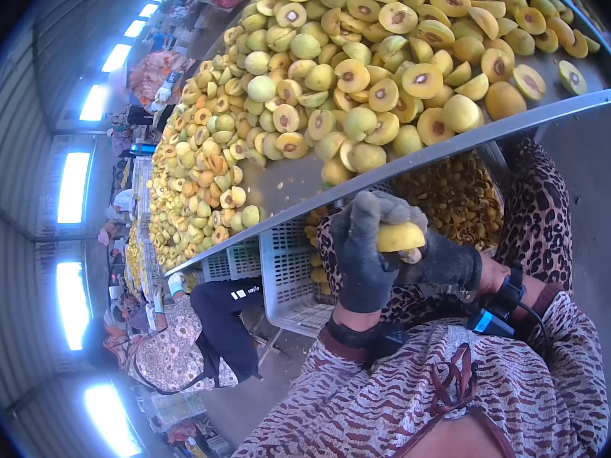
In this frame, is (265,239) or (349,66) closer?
(349,66)

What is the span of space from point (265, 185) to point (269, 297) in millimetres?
428

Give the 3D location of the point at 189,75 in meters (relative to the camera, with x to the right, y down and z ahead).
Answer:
(-0.817, -1.077, 1.229)

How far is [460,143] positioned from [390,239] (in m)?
0.188

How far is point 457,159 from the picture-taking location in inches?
22.70

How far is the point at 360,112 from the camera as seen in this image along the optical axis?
1.132 feet

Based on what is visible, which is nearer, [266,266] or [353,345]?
[353,345]

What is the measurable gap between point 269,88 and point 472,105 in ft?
1.327

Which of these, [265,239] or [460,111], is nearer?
[460,111]

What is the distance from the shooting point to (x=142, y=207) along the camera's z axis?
1468 mm

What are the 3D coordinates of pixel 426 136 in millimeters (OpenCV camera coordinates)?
(189, -147, 312)

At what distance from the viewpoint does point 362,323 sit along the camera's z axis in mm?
265

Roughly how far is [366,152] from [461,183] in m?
0.434

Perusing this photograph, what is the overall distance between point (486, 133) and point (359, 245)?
0.240 meters

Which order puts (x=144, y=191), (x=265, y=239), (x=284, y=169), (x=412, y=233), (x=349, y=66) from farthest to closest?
(x=144, y=191) > (x=265, y=239) > (x=284, y=169) > (x=349, y=66) > (x=412, y=233)

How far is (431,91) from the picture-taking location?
0.861 feet

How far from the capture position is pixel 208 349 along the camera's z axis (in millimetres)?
785

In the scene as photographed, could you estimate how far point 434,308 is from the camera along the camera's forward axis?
369 millimetres

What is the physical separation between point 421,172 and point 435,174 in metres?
0.047

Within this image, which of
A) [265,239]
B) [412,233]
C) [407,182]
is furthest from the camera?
[265,239]

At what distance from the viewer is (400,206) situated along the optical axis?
0.214 metres

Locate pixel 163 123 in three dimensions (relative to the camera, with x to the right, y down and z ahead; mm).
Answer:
(-1158, -863, 1502)

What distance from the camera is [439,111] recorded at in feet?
0.926
